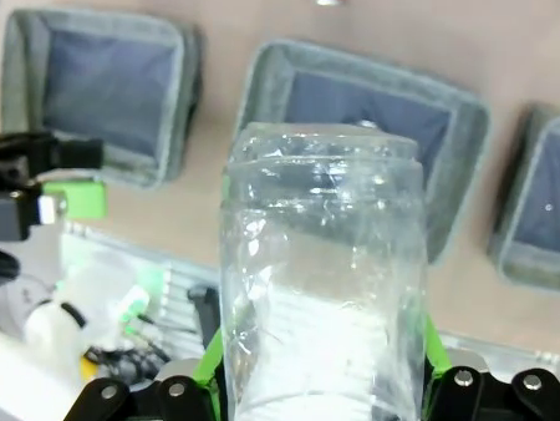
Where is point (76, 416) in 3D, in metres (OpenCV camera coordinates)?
(-0.049, 0.049, 0.095)

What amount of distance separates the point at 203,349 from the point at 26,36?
0.66 meters

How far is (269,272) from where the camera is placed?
0.369 ft

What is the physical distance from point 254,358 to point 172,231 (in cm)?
58.9

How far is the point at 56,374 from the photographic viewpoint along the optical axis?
0.58 metres

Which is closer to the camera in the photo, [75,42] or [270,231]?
[270,231]

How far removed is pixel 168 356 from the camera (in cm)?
92.1

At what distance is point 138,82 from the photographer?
1.989 feet

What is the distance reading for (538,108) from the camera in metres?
0.50

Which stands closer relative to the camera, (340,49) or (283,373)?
(283,373)

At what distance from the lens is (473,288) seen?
2.050 feet

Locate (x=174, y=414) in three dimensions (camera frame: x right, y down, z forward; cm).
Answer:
(-2.4, 4.6, 9.6)

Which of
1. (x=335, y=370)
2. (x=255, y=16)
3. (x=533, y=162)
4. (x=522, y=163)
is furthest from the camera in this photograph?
(x=255, y=16)

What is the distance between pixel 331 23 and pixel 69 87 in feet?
1.30

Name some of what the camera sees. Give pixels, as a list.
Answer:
- clear bottle [325,272]

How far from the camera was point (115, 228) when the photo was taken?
2.286ft

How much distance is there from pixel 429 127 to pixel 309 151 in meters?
0.49

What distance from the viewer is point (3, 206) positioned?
22.0 centimetres
